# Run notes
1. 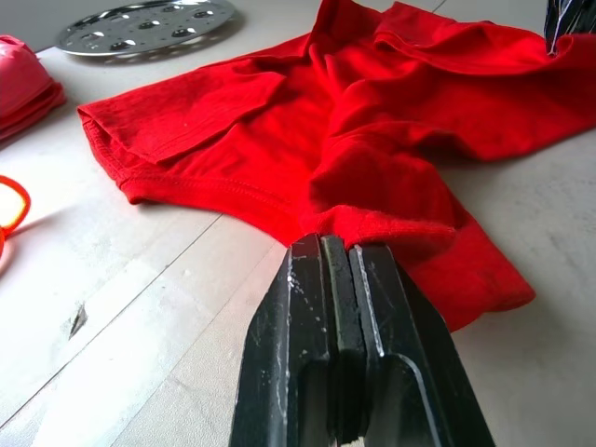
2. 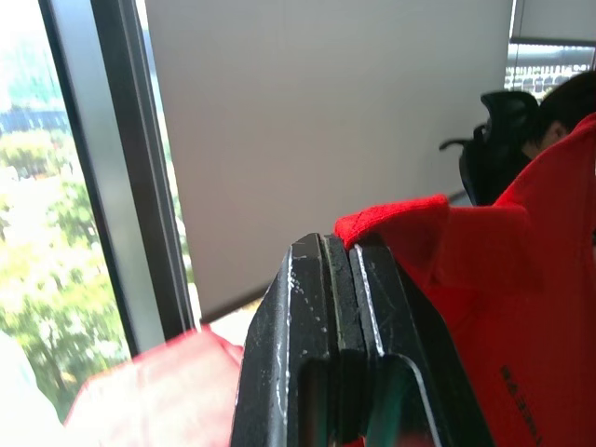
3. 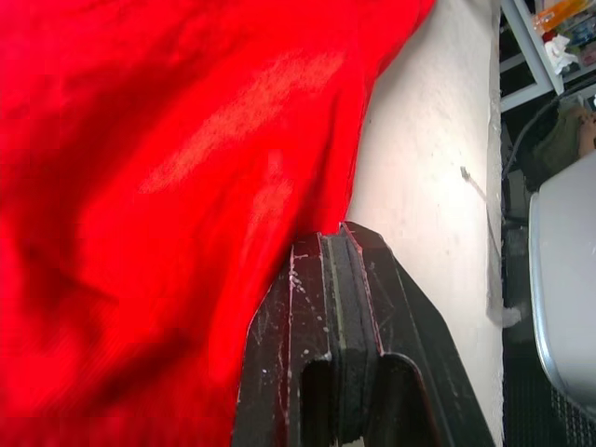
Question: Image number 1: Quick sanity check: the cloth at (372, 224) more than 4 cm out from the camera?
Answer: Yes.

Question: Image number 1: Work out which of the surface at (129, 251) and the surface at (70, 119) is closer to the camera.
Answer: The closer one is the surface at (129, 251).

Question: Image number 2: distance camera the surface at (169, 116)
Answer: The camera is 59 cm from the surface at (169, 116).

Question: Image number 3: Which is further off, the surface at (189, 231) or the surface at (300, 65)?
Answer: The surface at (300, 65) is the farther one.

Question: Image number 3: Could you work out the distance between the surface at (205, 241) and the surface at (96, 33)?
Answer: Roughly 6 cm.

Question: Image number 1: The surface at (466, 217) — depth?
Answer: The surface at (466, 217) sits about 17 cm away.

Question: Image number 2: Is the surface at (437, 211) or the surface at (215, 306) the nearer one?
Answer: The closer one is the surface at (437, 211).

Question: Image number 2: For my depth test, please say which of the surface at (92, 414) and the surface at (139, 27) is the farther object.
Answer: The surface at (139, 27) is further.

